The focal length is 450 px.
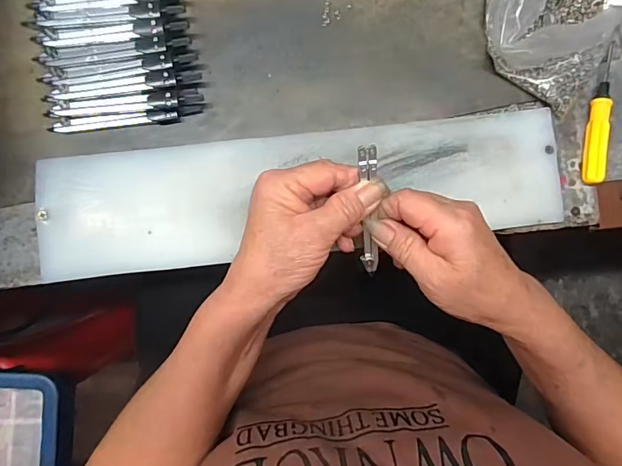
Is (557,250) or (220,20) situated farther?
(557,250)

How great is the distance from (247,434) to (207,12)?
31.5 cm

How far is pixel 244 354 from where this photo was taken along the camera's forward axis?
289mm

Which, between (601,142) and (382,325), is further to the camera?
(382,325)

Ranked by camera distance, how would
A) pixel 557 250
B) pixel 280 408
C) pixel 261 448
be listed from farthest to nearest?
pixel 557 250 > pixel 280 408 > pixel 261 448

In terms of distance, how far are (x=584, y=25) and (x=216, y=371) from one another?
0.378m

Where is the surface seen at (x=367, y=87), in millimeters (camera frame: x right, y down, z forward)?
(46, -118, 365)

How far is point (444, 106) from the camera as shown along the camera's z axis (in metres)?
0.364

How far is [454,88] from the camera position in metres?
0.365

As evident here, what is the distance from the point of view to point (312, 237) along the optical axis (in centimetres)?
25.5

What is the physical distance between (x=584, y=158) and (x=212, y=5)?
0.325 metres

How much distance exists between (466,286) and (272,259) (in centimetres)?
11.4

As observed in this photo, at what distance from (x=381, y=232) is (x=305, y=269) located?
0.061m

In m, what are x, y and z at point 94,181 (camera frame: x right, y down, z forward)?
(-0.163, -0.038, 0.337)

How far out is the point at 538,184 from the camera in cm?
35.7

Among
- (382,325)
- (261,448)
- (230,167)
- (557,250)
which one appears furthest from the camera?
(557,250)

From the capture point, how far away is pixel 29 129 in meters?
0.342

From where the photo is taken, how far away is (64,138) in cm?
34.2

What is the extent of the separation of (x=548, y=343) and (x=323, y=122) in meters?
0.225

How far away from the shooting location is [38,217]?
33.4 cm

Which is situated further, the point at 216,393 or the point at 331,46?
the point at 331,46

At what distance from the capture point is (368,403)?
295mm

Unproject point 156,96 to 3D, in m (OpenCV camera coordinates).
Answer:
(-0.116, -0.103, 0.337)
